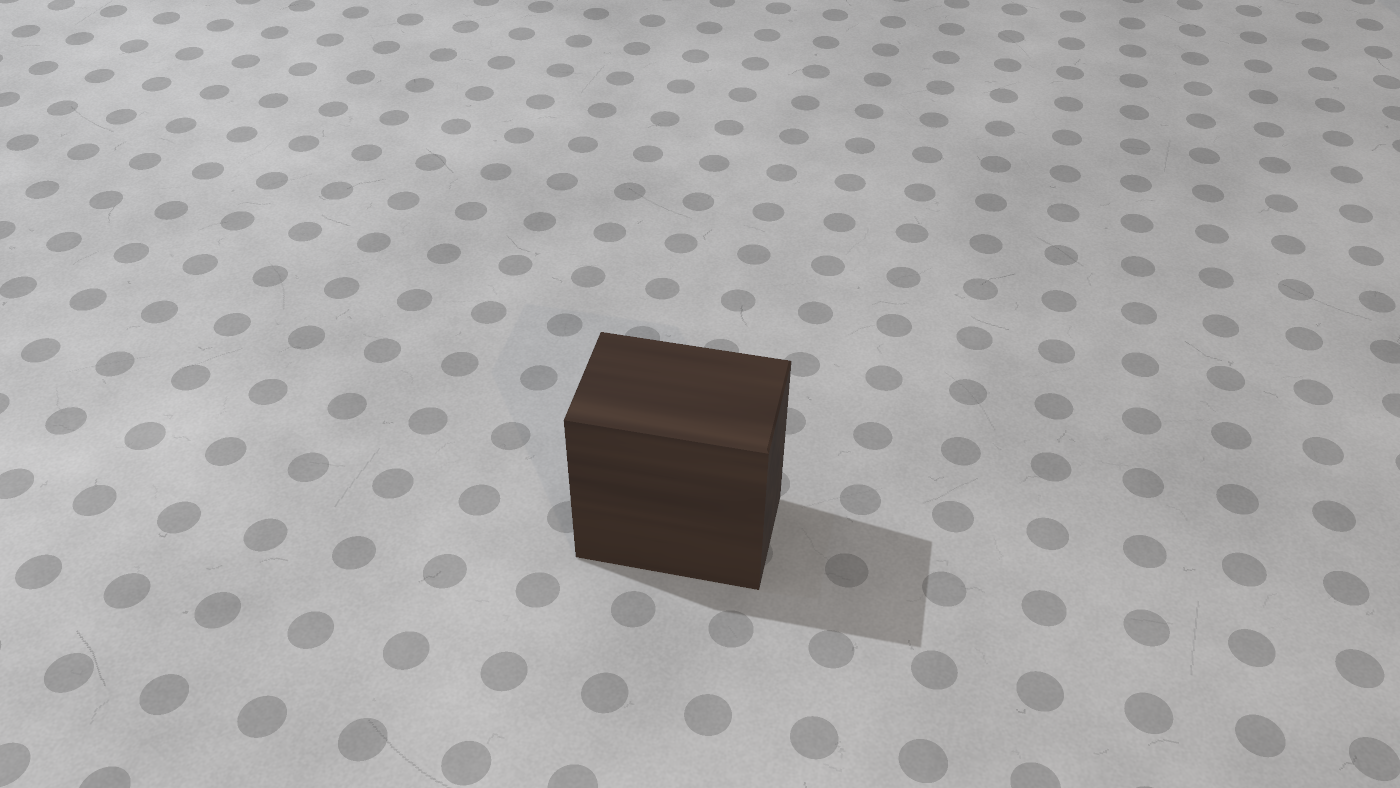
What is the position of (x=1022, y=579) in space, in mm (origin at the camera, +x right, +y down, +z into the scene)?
(72, 41, 281)

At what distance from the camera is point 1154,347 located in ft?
1.112

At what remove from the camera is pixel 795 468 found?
12.01 inches

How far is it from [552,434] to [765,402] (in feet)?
0.245

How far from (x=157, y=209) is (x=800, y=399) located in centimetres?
20.5

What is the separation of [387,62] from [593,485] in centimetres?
24.1

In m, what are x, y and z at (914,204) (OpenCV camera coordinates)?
(0.066, -0.058, 0.386)

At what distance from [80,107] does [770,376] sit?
0.940 feet

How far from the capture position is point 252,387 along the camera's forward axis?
323 millimetres

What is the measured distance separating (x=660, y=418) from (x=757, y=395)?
0.069 feet

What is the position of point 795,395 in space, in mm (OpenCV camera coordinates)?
(24, 0, 324)

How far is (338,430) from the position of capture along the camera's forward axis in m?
0.313

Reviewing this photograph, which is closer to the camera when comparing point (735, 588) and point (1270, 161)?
point (735, 588)

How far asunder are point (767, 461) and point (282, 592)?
11.2 centimetres

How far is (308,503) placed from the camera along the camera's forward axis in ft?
0.968

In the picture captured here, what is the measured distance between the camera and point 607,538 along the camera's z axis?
27.7 cm

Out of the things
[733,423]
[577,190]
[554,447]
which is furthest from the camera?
[577,190]

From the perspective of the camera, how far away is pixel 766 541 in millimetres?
277

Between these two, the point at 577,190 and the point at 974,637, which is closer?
the point at 974,637

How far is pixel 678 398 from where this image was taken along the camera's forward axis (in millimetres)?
258

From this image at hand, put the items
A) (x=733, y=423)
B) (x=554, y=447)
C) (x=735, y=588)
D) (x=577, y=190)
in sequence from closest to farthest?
(x=733, y=423), (x=735, y=588), (x=554, y=447), (x=577, y=190)

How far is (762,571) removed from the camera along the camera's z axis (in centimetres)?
27.9

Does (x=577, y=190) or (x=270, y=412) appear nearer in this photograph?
(x=270, y=412)
